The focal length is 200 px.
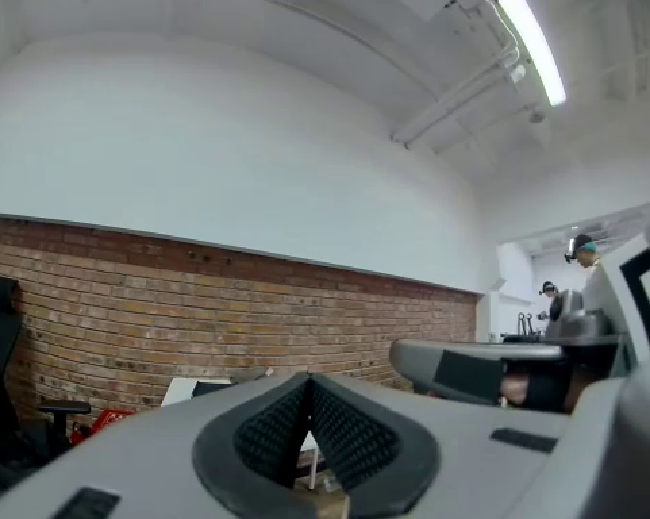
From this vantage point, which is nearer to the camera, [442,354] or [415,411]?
[415,411]

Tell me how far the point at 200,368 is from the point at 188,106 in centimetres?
148.6

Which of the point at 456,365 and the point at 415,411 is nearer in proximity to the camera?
the point at 415,411

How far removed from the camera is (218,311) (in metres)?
0.940

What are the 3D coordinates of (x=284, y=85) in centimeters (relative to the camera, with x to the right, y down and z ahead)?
(-28.2, -134.5, 129.8)

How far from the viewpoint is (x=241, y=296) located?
101.7 centimetres

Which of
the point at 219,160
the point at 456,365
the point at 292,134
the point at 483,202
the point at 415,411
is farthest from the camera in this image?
the point at 483,202

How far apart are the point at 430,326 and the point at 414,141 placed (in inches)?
73.59

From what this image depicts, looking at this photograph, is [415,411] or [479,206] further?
[479,206]

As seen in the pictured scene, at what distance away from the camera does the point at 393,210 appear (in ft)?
5.222

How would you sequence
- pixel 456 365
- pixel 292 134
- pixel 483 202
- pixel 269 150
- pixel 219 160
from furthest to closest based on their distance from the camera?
pixel 483 202, pixel 292 134, pixel 269 150, pixel 219 160, pixel 456 365

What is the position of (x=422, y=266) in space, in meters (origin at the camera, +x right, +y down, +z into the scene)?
(0.823, 0.056, 1.654)

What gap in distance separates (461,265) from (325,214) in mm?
1774

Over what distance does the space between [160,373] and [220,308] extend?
1.509ft

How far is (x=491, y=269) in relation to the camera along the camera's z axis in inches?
97.53

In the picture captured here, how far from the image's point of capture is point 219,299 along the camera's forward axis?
0.956 meters

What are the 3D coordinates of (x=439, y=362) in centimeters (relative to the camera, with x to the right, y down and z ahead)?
(6.1, 5.3, 9.3)

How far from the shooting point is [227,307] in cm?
96.8

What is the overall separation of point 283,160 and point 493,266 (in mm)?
3003

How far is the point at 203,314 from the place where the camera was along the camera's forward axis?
0.899 metres

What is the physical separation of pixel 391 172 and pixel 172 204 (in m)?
1.642

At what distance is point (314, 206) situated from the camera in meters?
1.205

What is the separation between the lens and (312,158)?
127.4 centimetres
